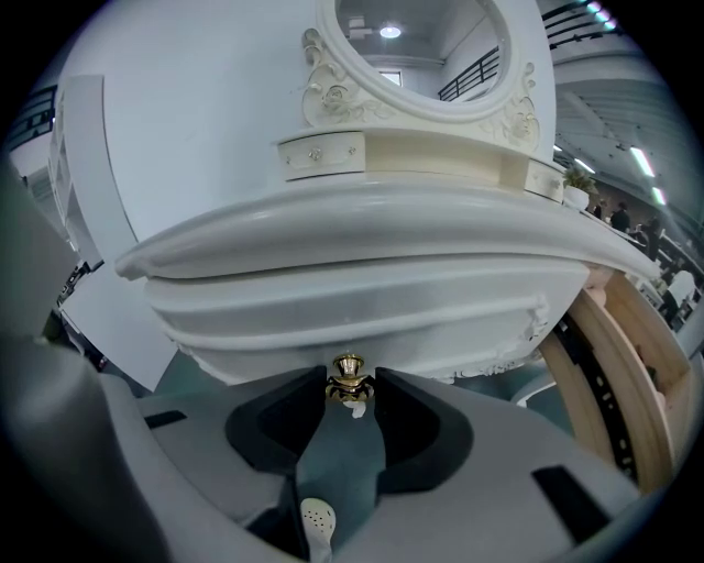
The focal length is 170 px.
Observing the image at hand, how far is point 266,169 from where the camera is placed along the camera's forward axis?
0.414 m

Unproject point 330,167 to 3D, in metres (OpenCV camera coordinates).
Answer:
(-0.043, -0.226, 0.282)

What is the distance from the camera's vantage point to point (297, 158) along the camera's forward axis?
0.276 m

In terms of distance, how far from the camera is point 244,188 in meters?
0.444

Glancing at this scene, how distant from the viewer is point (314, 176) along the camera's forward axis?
11.63 inches

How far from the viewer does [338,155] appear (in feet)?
0.883

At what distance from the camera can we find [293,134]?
9.62 inches

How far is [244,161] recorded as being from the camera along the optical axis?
15.36 inches

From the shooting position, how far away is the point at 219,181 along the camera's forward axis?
1.388 ft

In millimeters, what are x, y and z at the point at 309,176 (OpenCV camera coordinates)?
(-87, -218, 296)

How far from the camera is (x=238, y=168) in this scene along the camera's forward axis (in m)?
0.403

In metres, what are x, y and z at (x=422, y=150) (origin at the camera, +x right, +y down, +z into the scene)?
(0.154, -0.293, 0.288)
